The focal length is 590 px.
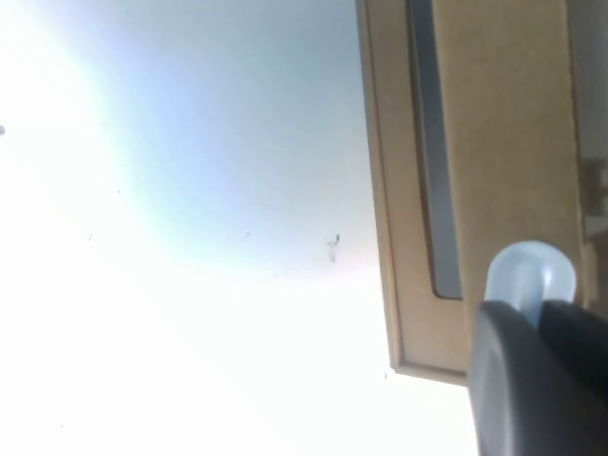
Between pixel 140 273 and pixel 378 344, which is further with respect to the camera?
pixel 378 344

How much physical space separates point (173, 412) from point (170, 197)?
0.090m

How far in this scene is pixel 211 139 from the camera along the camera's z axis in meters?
0.271

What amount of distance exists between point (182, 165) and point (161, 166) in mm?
11

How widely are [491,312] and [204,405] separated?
183 millimetres

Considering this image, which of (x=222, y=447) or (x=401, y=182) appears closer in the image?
(x=222, y=447)

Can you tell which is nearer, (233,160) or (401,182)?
(233,160)

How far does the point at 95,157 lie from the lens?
0.224 meters

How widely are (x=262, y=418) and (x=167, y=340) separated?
0.073 meters

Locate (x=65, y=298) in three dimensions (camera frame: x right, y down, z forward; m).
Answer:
(-0.085, 0.025, 0.213)

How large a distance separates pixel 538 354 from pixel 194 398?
20.6 centimetres

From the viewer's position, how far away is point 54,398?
209 millimetres

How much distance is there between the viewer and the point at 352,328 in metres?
0.356

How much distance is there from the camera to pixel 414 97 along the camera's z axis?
1.161 ft

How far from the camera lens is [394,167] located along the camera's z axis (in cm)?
37.0

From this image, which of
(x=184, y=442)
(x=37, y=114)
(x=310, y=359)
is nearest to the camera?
(x=37, y=114)

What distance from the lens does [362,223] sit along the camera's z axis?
0.369 m

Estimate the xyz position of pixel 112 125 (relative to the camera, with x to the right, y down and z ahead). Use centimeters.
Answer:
(-7.4, -3.9, 23.1)

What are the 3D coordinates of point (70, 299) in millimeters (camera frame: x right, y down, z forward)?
(-84, 26, 214)

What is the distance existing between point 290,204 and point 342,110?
0.254 ft

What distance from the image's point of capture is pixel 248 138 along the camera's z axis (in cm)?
29.0

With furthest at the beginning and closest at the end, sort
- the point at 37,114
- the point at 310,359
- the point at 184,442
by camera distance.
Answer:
the point at 310,359 > the point at 184,442 > the point at 37,114

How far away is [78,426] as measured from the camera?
21.5 centimetres
